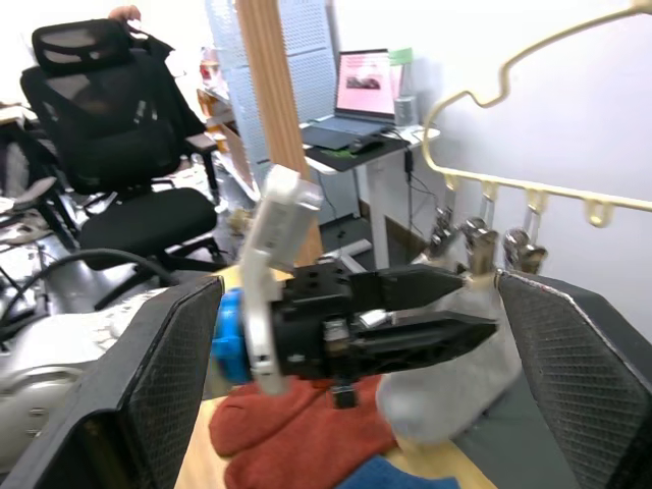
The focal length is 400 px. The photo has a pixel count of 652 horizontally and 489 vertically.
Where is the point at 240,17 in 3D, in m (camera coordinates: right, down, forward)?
(-0.108, -0.285, 0.500)

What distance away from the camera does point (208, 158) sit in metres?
1.508

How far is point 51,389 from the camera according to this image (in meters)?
0.198

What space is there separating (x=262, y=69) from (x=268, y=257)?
0.410 metres

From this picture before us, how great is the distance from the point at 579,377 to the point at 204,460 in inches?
15.78

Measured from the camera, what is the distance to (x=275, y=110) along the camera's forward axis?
556mm

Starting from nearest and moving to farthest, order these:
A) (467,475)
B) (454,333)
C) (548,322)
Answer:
(548,322) → (454,333) → (467,475)

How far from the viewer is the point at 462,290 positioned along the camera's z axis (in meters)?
0.250

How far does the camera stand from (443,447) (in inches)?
14.16

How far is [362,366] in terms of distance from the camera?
20.1 cm

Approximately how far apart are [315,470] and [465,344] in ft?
0.760

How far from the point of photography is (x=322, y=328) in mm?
205

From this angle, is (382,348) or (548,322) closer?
(548,322)

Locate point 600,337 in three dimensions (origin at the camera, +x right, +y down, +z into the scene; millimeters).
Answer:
(47, 16, 67)

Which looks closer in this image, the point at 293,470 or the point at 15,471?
the point at 15,471

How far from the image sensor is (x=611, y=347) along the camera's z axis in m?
0.065

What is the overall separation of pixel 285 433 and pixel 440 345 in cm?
25.2
